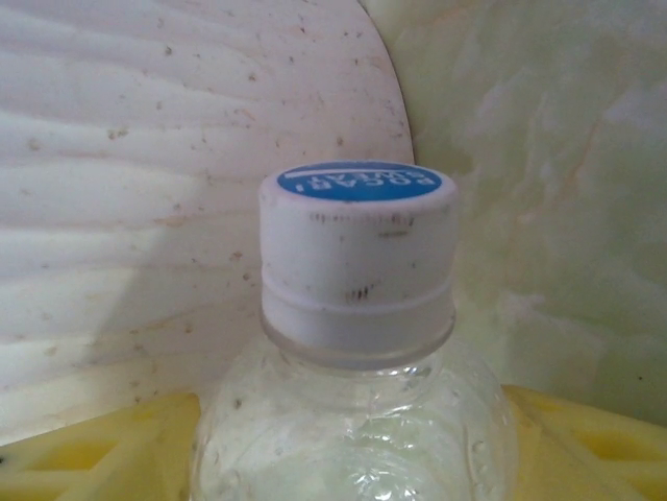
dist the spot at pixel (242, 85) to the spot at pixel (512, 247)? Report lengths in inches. 3.0 in
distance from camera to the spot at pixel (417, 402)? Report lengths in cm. 7.3 cm
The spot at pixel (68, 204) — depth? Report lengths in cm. 7.6 cm
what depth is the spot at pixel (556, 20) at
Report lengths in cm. 8.5 cm
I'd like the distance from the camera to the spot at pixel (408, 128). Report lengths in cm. 12.4 cm
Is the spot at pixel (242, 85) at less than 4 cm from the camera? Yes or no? No
